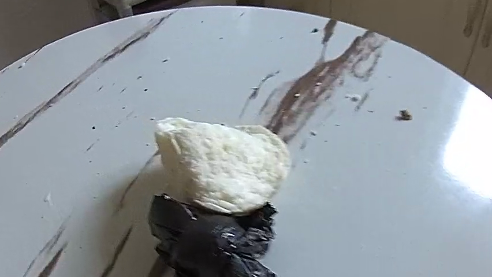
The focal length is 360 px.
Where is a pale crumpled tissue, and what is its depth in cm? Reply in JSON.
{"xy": [225, 167], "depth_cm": 13.9}
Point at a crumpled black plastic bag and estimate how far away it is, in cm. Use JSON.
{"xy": [219, 257], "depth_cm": 12.2}
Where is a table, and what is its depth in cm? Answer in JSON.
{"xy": [404, 115], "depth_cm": 19.5}
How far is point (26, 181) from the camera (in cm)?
19.6
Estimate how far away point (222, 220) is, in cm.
12.8
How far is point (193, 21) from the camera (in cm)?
29.4
